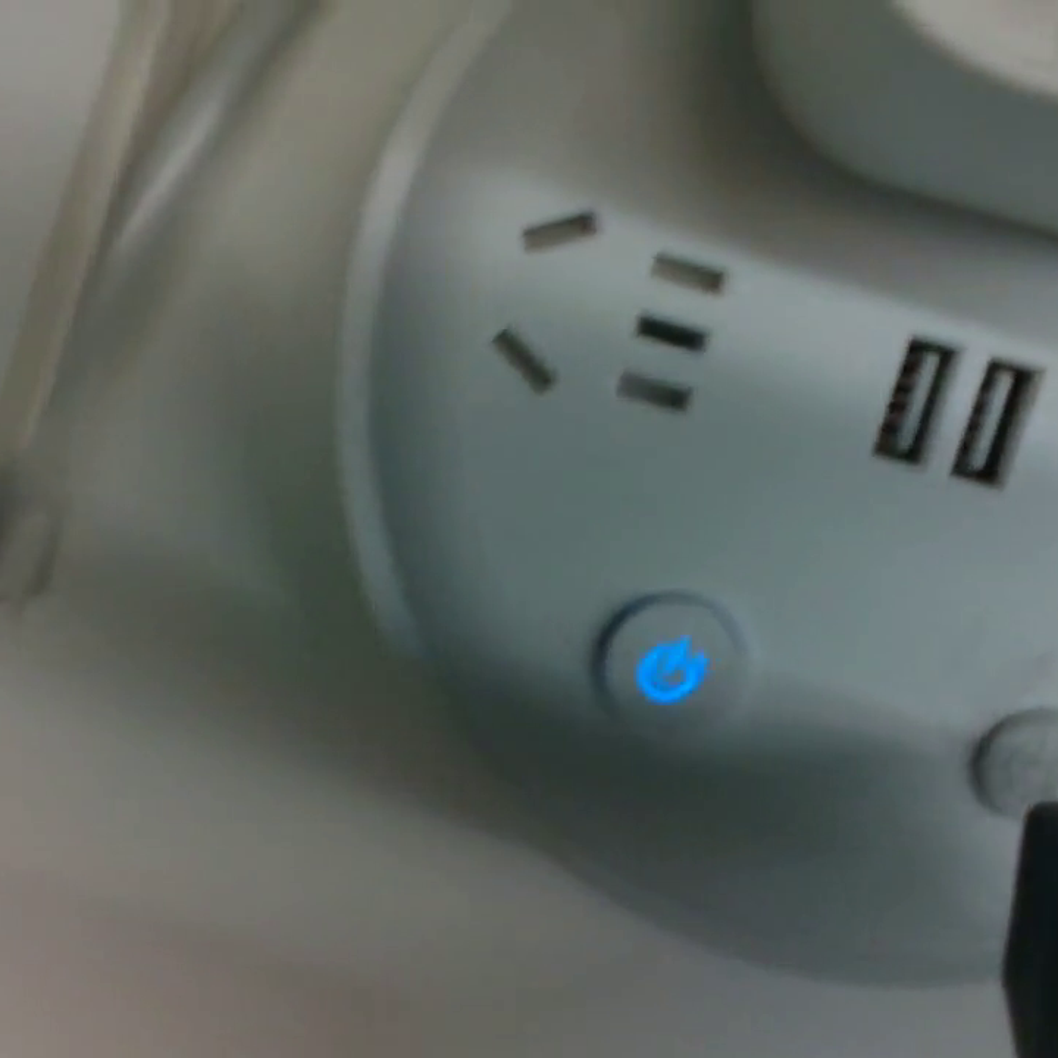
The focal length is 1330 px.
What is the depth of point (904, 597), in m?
0.16
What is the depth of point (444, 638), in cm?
16.4
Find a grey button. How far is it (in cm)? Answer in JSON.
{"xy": [672, 663], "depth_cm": 16.0}
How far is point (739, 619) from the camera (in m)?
0.16
